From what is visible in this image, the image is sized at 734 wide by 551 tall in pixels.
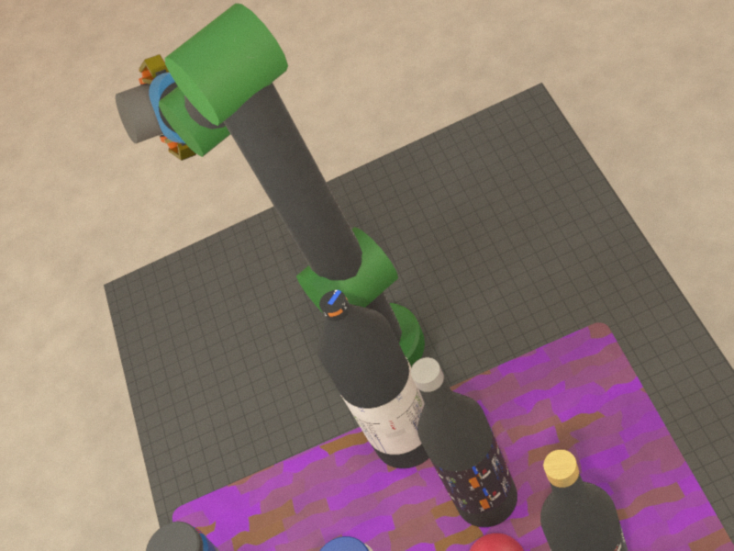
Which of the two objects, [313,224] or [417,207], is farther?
[417,207]

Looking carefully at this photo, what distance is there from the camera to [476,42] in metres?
3.133

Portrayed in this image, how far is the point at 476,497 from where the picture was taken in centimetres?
134.0

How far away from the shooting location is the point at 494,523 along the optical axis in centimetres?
139.8

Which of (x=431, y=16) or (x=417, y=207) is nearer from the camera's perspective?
(x=417, y=207)

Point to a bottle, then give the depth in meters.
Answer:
(578,511), 1.134 meters

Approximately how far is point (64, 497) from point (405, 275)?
1.335m

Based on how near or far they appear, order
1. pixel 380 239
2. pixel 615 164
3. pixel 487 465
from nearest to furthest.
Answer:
pixel 487 465
pixel 380 239
pixel 615 164

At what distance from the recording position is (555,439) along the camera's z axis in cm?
144.6

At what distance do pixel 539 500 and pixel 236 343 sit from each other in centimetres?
50.7

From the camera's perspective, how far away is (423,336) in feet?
5.192

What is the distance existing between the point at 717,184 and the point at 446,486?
5.046ft

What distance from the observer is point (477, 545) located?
4.355 feet

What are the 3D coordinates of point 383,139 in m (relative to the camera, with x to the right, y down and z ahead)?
(0.043, -0.348, 3.025)

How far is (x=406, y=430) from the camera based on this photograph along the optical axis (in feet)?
4.640

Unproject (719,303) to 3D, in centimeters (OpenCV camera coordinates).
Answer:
(73.6, 5.8, 246.7)

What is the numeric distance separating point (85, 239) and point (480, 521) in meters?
1.982

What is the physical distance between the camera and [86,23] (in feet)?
12.098
